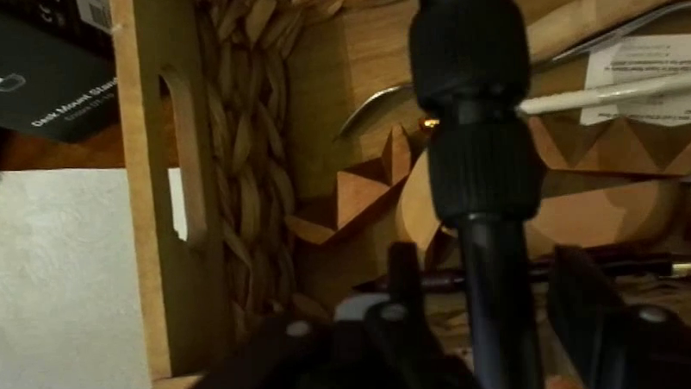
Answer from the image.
- the spot at x=300, y=60 / the spot at x=661, y=339 distance (meters): 0.266
- dist the spot at x=382, y=42 to the spot at x=232, y=309 (meters): 0.156
- the spot at x=66, y=152 depth (from camera) (meters): 0.420
